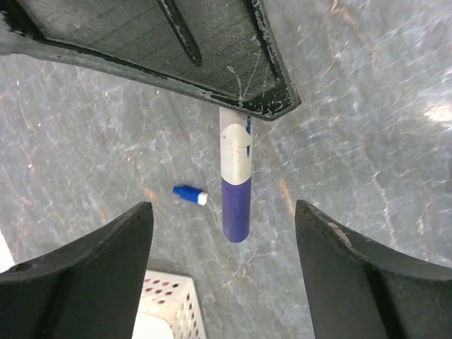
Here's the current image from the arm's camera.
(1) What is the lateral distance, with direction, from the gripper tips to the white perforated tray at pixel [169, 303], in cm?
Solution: Best guess: 6.5 cm left.
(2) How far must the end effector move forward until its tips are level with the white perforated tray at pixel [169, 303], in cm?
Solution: Around 2.5 cm to go.
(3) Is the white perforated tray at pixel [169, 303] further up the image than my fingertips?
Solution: No.
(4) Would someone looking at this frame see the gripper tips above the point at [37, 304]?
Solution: Yes.
